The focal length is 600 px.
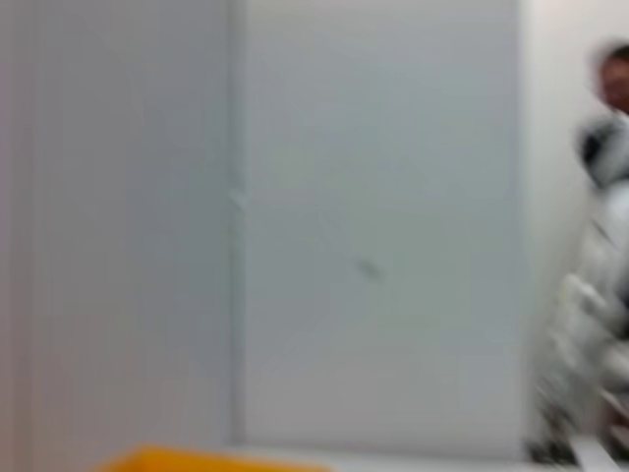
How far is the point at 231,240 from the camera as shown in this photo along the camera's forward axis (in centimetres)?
88.8

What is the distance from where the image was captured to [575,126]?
216.6 centimetres

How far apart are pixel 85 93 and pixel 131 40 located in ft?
0.366

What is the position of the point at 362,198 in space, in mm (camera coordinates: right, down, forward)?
(76, -57, 841)

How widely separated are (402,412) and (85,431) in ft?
1.410

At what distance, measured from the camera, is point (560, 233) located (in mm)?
2278

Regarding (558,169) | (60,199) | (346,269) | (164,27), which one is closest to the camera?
(60,199)

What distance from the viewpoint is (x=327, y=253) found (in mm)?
856

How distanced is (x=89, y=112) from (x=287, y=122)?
0.309 meters

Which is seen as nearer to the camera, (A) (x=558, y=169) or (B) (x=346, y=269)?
(B) (x=346, y=269)

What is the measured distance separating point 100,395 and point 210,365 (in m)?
0.251

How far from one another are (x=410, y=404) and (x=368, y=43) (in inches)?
19.82

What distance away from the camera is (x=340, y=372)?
859mm

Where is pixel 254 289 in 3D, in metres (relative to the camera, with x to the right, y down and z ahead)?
(-0.080, 0.075, 0.883)

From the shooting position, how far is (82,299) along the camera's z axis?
60.2cm

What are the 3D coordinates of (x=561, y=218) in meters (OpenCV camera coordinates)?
(0.959, -0.076, 2.284)

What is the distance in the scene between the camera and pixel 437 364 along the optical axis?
2.713 feet

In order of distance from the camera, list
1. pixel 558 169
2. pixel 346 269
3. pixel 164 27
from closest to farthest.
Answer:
pixel 164 27
pixel 346 269
pixel 558 169

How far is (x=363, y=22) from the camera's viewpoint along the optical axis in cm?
82.7

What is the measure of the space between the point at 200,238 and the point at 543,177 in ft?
6.063

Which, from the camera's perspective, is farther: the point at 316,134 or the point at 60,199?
the point at 316,134

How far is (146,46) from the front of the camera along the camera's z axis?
0.720 metres

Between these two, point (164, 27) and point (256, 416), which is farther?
point (256, 416)
